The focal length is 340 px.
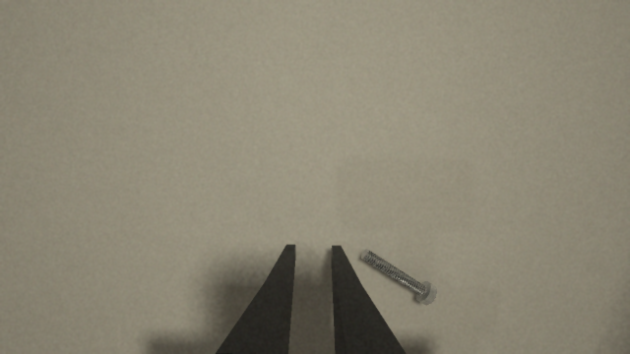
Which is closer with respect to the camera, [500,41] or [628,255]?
[500,41]

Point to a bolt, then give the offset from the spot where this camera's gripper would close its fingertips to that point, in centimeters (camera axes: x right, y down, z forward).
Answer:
(421,289), offset (4.7, 1.9, 0.9)

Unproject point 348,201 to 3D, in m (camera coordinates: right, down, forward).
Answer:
(0.014, 0.010, 0.144)

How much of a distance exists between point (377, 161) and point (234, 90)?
6.4cm

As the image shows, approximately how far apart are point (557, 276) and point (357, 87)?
12.6 cm

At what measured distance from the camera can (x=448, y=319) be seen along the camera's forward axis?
6.22 inches

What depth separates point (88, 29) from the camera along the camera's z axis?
0.412 feet

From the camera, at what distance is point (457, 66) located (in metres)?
0.133

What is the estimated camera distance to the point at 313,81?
0.132 metres

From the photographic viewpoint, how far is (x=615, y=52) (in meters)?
0.133

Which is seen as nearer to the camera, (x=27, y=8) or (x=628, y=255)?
(x=27, y=8)

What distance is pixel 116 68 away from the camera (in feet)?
0.423

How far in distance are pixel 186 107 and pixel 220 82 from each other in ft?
0.055

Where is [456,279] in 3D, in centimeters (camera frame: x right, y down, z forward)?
(6.4, 4.7, 15.4)

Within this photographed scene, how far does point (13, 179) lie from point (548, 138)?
220 millimetres

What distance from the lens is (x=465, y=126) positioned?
0.138 m

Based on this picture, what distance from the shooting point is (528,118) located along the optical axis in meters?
0.138
